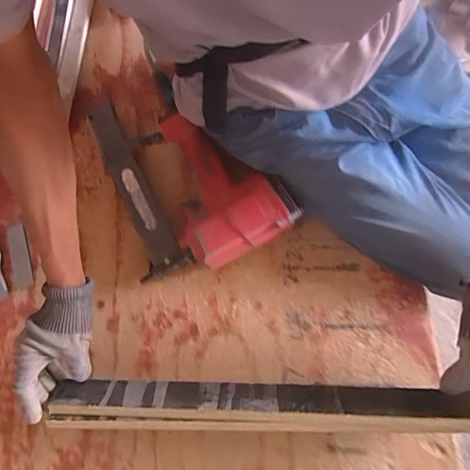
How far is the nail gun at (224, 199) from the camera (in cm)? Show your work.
Endpoints: (103, 100), (162, 274)
True size: about 27.9 cm
Size in pixels = sqrt((162 - 103)^2 + (274 - 100)^2) = 184 px
Focal length: about 400 px
Depth = focal length * true size / size in pixels = 400 * 27.9 / 184 = 60.7 cm
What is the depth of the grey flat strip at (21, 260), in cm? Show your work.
Endpoints: (13, 224), (24, 289)
True size: about 10.3 cm
Size in pixels = sqrt((24 - 13)^2 + (289 - 224)^2) = 66 px
Depth = focal length * true size / size in pixels = 400 * 10.3 / 66 = 62.4 cm
